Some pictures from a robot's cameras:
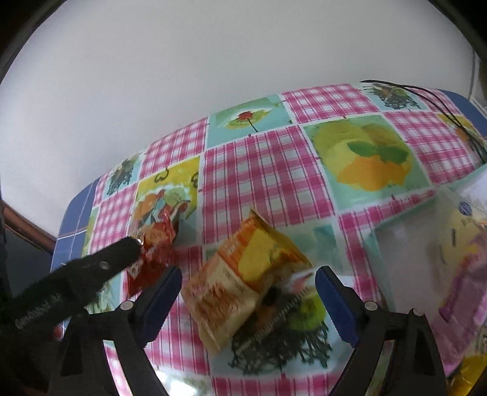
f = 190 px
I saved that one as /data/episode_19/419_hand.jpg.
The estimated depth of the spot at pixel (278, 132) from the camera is 20.8 centimetres.
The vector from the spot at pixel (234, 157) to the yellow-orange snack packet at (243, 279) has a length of 14.5 centimetres.
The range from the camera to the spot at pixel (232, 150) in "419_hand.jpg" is 21.8 centimetres.
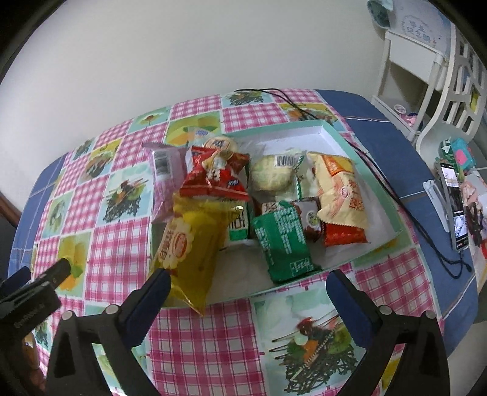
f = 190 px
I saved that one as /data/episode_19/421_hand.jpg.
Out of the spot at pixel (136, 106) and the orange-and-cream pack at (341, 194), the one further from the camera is the spot at pixel (136, 106).
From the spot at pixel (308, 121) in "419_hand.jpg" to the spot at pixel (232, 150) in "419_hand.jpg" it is 10.2 centimetres.
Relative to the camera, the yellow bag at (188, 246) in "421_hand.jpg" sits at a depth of 14.3 centimetres.
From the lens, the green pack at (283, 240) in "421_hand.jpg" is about 16.6 centimetres away.
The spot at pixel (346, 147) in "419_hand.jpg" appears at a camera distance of 16.9 centimetres.
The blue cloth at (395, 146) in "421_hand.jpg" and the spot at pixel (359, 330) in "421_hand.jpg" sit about 42.8 centimetres from each other.
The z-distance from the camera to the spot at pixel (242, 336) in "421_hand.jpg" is 16.4 centimetres.
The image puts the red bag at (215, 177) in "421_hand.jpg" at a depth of 19.2 centimetres.
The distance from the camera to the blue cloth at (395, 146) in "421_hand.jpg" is 30.2 centimetres.
